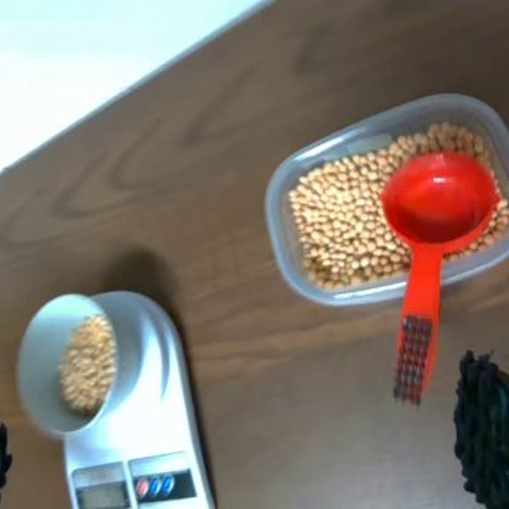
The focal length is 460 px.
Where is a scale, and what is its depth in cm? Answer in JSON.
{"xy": [133, 450], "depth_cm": 42.1}
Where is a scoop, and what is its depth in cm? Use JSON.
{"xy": [440, 197], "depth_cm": 30.2}
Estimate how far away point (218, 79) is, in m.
0.48
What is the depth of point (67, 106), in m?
0.56
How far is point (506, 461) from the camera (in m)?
0.08
